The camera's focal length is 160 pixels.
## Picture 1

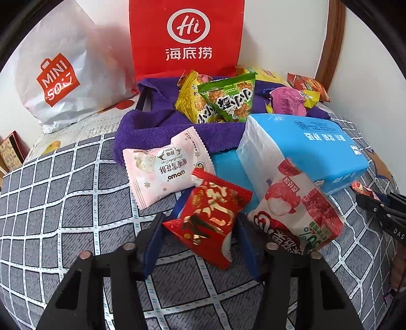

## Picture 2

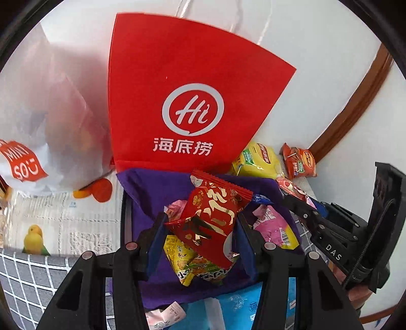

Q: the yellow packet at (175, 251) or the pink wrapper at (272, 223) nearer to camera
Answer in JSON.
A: {"result": "yellow packet"}
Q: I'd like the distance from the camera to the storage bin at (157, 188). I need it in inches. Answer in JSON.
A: {"result_in": 10.8}
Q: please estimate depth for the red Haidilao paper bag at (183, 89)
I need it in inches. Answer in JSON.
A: {"result_in": 6.5}
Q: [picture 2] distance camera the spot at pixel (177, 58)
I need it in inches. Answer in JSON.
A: {"result_in": 5.1}
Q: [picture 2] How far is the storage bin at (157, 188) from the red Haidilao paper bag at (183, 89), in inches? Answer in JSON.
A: {"result_in": 6.9}
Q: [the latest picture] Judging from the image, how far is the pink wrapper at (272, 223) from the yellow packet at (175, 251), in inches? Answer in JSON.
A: {"result_in": 6.6}
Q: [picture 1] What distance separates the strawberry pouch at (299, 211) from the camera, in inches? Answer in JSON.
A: {"result_in": 3.0}
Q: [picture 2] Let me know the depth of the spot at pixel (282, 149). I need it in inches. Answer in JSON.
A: {"result_in": 19.5}
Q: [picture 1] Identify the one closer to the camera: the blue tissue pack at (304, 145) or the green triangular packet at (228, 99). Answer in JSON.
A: {"result": "blue tissue pack"}
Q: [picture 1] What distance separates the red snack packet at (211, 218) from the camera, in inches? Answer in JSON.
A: {"result_in": 4.0}
